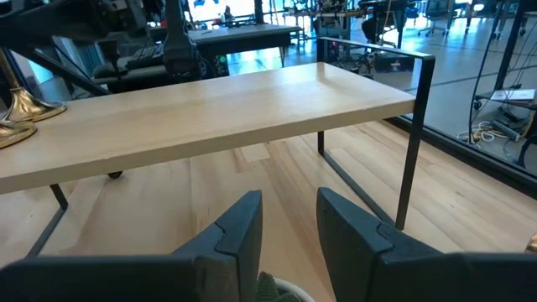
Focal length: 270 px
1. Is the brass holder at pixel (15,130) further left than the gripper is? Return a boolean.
true
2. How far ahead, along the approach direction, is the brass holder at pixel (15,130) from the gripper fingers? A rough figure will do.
It's 12cm.
